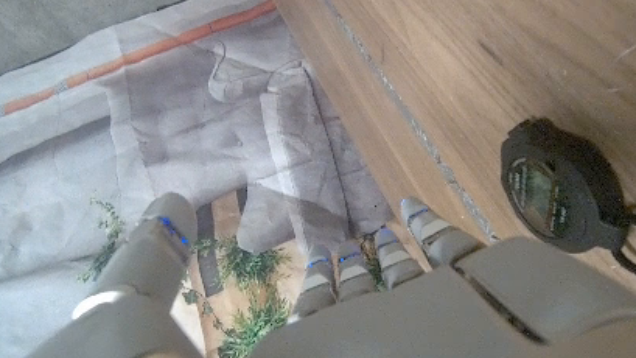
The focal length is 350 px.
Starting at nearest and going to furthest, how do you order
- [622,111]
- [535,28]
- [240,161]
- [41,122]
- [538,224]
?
[622,111] → [535,28] → [538,224] → [240,161] → [41,122]

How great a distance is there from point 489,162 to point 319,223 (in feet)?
1.264

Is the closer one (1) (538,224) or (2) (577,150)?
(2) (577,150)

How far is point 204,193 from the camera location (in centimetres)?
70.6

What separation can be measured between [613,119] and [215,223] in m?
0.600

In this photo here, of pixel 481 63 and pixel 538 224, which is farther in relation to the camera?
pixel 481 63

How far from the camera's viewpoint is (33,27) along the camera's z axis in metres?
0.917

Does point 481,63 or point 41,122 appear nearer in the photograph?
point 481,63

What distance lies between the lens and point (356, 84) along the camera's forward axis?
1.602ft

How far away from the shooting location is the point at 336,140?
0.677 meters

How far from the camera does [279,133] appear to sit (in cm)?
70.9

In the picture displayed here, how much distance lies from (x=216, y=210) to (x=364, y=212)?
0.278 meters

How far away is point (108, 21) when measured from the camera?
0.950 meters

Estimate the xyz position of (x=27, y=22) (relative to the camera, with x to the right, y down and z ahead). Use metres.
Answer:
(-0.679, -0.333, 0.909)

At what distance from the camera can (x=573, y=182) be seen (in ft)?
0.493

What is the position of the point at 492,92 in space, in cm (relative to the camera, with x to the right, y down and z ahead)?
(10.7, -4.8, 20.8)

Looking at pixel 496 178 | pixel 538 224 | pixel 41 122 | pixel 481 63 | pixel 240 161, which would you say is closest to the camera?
pixel 538 224

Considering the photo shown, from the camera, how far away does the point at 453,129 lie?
0.899 feet

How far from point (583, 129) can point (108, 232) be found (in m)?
0.773

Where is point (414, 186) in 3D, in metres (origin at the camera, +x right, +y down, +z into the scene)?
(0.119, 0.009, 0.417)

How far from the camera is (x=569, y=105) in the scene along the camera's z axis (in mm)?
157

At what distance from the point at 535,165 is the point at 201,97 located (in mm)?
736

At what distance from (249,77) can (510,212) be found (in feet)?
2.216
